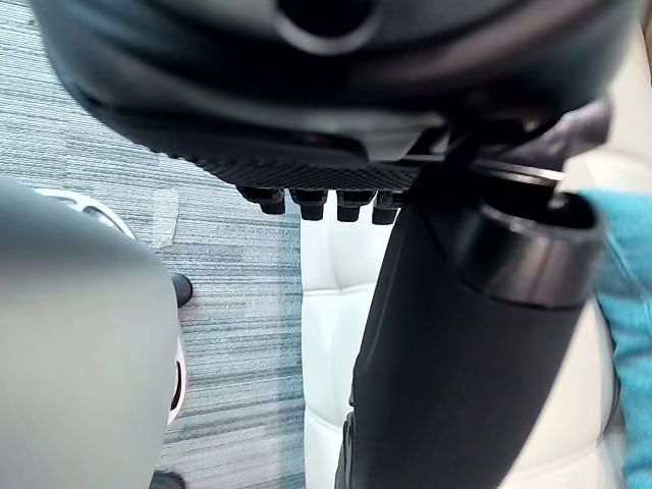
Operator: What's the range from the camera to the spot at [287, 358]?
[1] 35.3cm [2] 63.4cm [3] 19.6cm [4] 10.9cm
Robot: [2]
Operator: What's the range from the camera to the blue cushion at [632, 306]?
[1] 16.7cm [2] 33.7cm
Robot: [2]
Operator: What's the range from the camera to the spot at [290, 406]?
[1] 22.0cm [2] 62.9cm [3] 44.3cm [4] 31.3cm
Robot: [2]
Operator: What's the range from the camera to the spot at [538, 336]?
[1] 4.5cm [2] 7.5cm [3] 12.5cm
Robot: [1]
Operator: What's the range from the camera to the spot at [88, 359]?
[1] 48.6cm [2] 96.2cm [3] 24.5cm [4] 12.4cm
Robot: [4]
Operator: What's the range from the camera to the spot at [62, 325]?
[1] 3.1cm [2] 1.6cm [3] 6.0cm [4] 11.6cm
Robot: [4]
